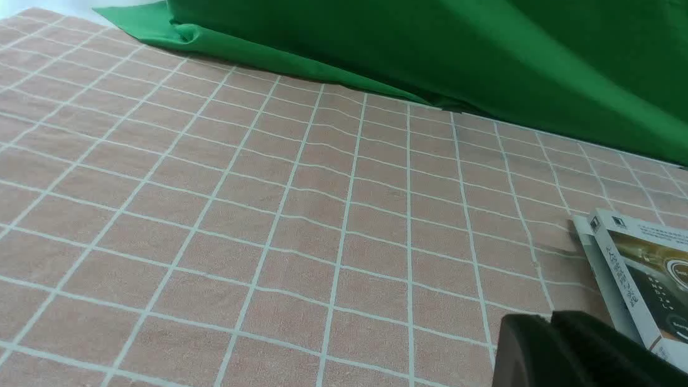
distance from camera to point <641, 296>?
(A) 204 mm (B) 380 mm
B
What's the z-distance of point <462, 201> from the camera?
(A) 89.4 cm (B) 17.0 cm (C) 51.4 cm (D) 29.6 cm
C
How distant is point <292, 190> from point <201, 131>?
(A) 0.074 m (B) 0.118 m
B
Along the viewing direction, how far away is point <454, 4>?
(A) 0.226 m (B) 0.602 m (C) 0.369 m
B
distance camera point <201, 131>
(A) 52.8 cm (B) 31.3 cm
A
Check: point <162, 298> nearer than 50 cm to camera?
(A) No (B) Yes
B
